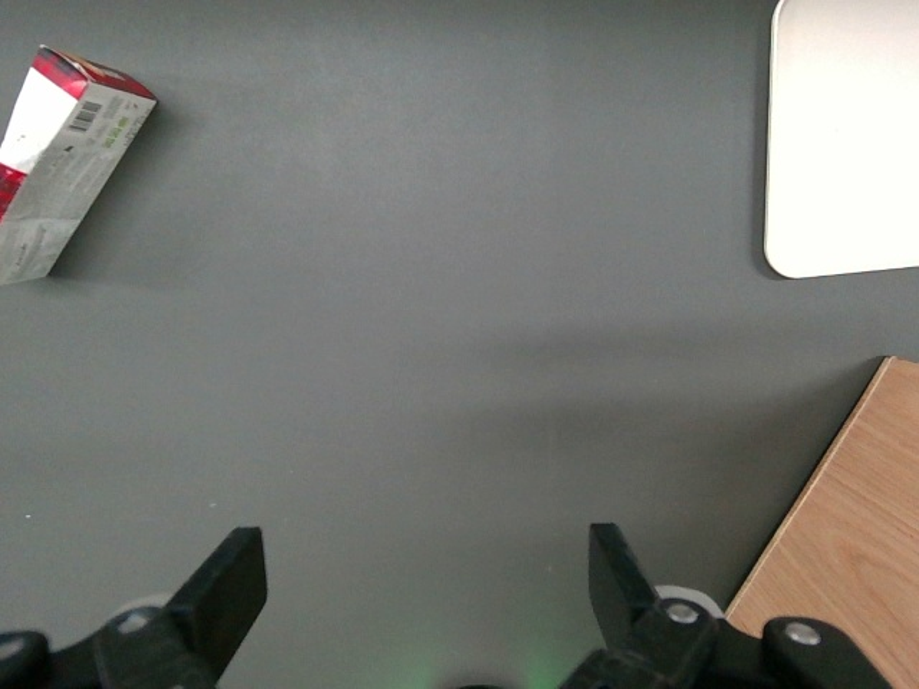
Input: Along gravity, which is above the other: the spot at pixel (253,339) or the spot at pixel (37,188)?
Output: It's the spot at pixel (37,188).
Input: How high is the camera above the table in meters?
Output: It's 0.562 metres up.
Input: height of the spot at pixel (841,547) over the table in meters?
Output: It's 0.085 metres up.
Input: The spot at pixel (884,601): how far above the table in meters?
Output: Its height is 0.147 metres.
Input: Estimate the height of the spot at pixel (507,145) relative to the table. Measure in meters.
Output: Its height is 0.000 metres.
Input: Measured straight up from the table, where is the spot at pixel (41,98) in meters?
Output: It's 0.101 metres up.
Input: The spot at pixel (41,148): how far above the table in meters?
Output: Its height is 0.101 metres.
